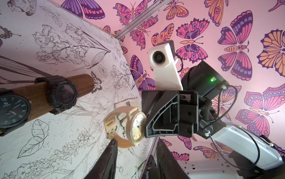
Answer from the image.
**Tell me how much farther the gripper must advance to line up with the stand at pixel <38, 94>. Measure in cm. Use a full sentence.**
The along-axis distance from the fingertips to the stand at pixel <38, 94> works out to 7.9 cm.

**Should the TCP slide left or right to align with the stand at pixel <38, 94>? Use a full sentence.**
Horizontally, the stand at pixel <38, 94> is offset from the gripper to the left.

